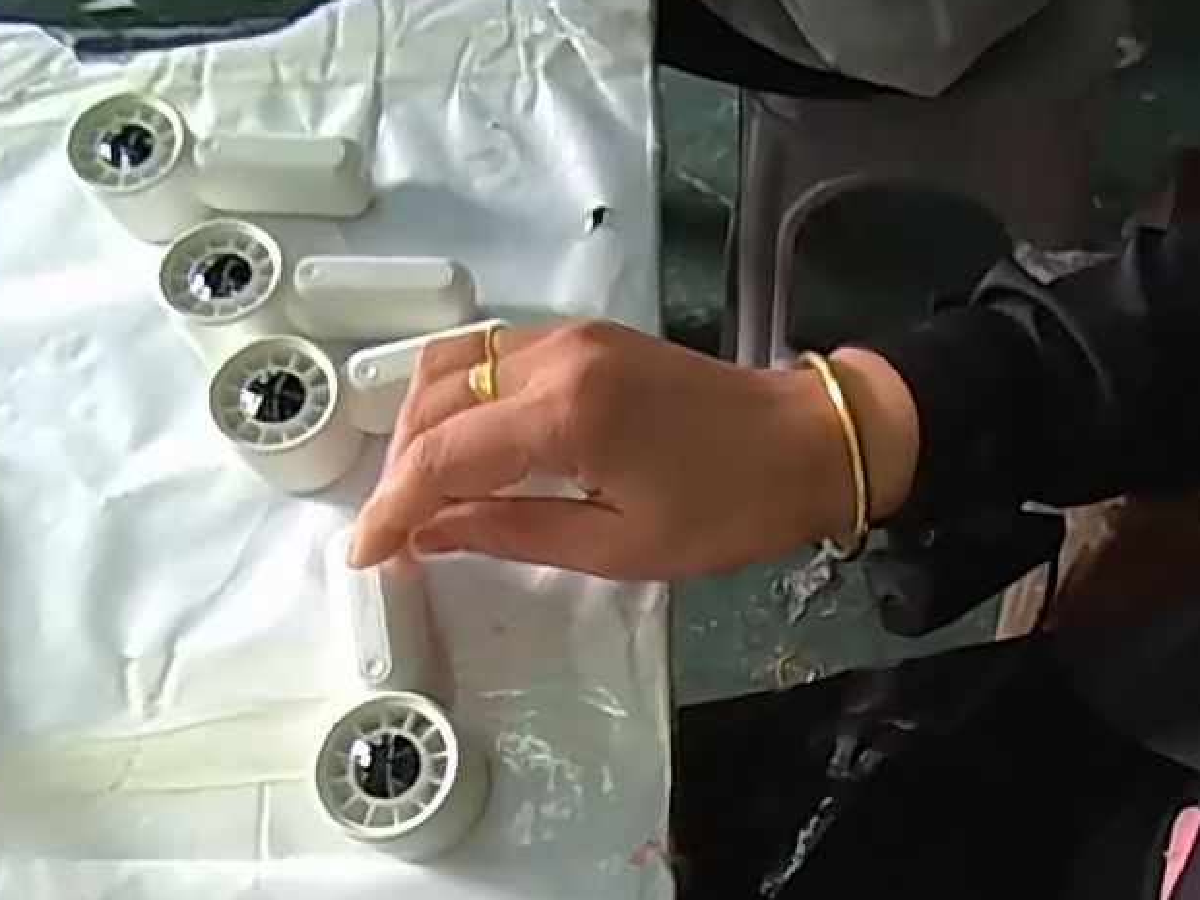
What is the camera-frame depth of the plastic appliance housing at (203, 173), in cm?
43.8
